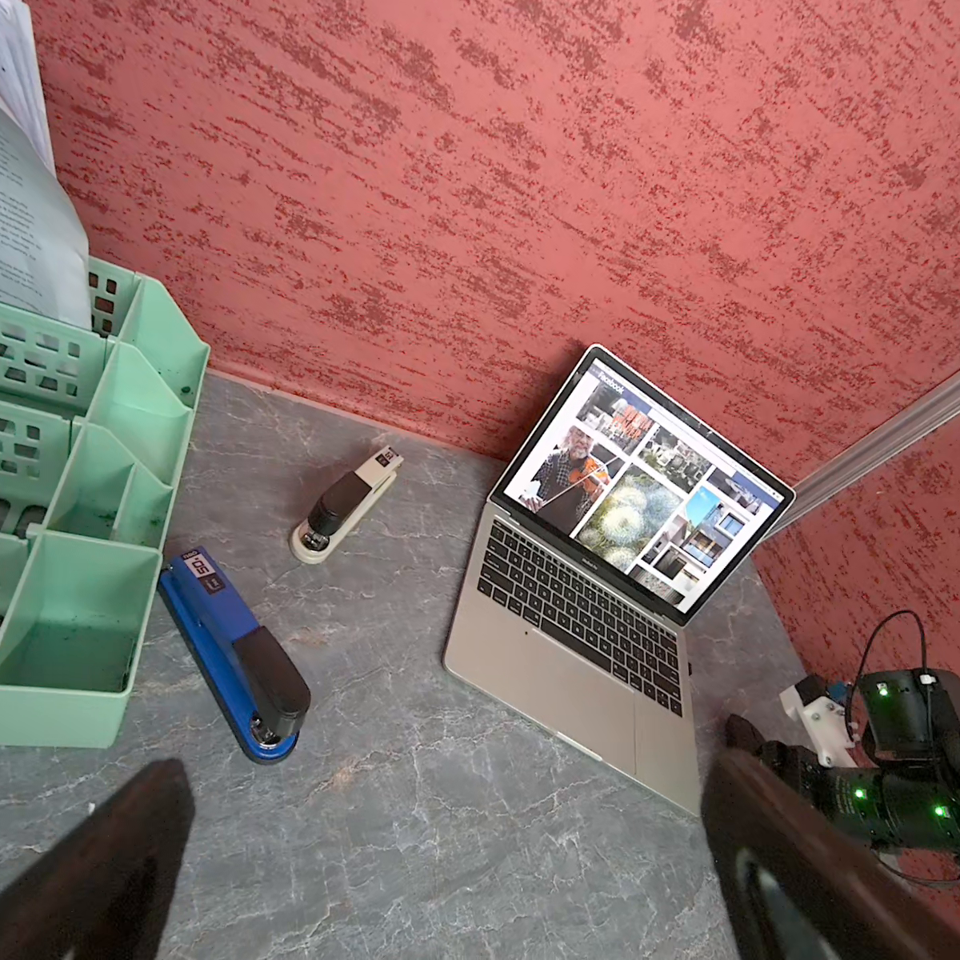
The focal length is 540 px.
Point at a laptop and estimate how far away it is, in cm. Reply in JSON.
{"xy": [626, 511], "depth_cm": 64.2}
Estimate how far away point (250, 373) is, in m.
0.60
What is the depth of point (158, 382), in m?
0.43
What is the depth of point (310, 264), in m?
0.51
